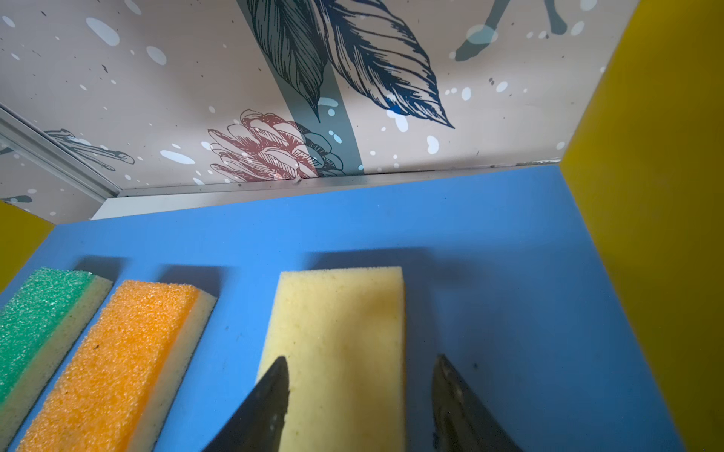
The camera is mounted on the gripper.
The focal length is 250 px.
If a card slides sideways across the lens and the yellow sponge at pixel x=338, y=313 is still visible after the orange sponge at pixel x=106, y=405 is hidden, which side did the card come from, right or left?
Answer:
left
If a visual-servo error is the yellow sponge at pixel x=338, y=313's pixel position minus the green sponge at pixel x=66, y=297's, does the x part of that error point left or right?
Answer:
right
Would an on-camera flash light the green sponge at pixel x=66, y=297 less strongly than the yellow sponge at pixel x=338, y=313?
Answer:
yes
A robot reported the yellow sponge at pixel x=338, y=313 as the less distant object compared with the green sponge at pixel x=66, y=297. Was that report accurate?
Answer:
yes
